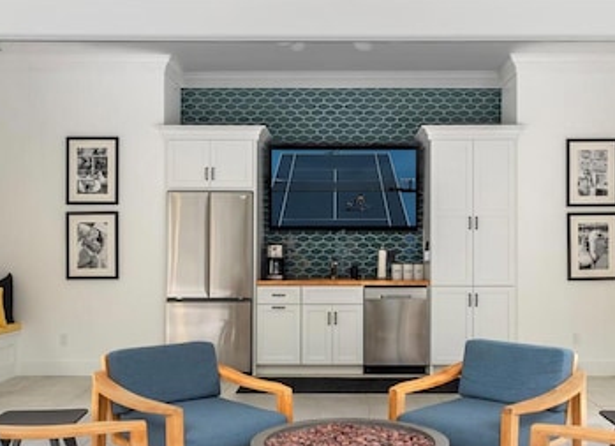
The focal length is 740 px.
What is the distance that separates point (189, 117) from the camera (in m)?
7.86

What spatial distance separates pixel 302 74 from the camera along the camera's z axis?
7.74 meters

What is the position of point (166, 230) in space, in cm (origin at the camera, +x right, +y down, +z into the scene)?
(-134, 7, 712)

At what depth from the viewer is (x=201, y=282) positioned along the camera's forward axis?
7.04 metres

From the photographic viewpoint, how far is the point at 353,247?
25.4 feet

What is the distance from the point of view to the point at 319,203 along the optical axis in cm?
765

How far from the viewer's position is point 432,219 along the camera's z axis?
7050 millimetres

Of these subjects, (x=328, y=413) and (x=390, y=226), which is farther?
(x=390, y=226)

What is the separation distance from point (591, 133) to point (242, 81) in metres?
3.53

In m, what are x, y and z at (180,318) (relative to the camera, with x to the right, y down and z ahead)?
(-1.20, 0.91, 7.03)

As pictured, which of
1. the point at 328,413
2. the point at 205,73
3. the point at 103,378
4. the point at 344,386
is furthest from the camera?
the point at 205,73

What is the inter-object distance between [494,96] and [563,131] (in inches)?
35.0

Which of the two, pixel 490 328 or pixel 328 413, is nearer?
pixel 328 413

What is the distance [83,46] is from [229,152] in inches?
63.7

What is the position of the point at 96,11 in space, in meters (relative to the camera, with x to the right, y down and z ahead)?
(-1.34, -1.34, 4.84)

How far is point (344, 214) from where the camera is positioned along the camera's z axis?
301 inches

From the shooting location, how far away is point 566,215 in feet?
23.2

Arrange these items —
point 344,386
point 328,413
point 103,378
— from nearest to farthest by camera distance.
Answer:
point 103,378, point 328,413, point 344,386

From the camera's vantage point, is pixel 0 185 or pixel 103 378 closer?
pixel 103 378

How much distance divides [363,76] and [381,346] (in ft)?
9.08

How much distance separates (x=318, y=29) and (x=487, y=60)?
2937 mm

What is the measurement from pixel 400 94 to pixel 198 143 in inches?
85.7

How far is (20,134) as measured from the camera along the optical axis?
7302 mm
